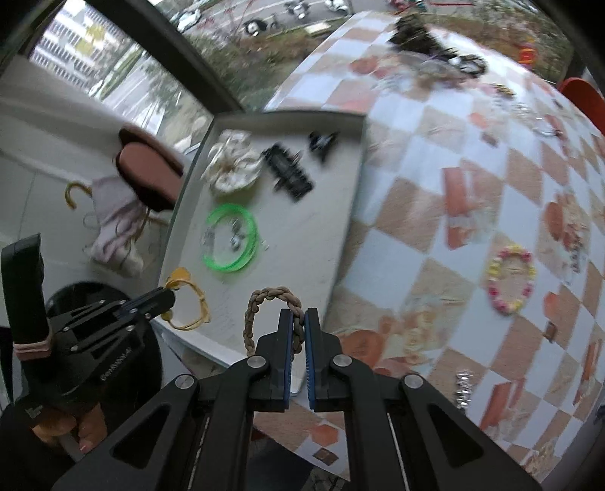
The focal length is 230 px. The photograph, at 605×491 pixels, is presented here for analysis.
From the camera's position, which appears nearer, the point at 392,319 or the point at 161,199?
the point at 392,319

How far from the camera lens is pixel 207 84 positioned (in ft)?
1.699

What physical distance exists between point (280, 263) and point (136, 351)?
0.165 m

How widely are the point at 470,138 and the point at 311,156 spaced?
21.0 cm

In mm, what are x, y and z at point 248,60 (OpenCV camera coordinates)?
(-465, -1940, 1628)

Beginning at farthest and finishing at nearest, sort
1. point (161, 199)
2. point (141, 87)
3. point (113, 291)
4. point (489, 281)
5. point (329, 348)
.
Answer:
point (141, 87)
point (113, 291)
point (161, 199)
point (489, 281)
point (329, 348)

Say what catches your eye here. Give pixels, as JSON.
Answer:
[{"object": "braided bracelet", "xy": [272, 314]}]

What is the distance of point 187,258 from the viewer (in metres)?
0.287

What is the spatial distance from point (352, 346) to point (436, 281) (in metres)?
0.105

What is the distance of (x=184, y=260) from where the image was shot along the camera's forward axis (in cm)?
28.8

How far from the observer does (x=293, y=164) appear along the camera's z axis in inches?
9.88

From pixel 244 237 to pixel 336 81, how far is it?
10.47 inches

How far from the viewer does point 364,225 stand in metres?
0.229

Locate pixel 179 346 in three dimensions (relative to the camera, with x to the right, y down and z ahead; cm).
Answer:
(-16.2, 12.4, 27.7)

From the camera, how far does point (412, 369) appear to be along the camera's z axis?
190 millimetres

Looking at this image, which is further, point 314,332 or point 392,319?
point 392,319

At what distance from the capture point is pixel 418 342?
0.193m

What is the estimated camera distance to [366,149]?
24.1 centimetres
